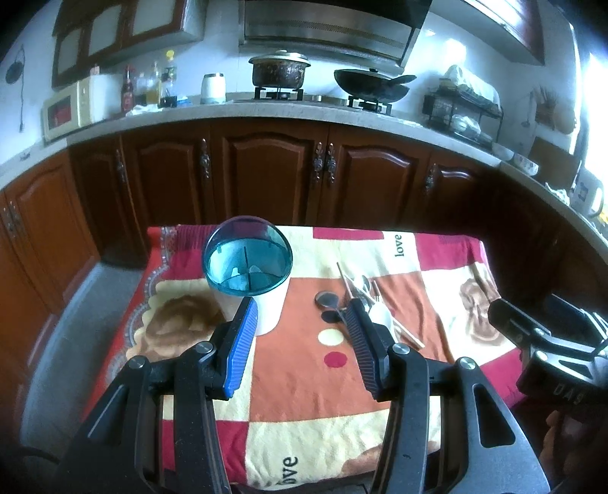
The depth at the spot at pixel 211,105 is 609 millimetres.
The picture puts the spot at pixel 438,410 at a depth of 238 millimetres.
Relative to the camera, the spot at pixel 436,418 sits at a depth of 227 millimetres.
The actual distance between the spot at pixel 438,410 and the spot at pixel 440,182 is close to 831 millimetres.
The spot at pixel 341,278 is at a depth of 452 millimetres.
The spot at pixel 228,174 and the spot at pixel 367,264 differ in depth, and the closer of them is the spot at pixel 367,264.
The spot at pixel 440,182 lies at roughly 794 millimetres from the camera.
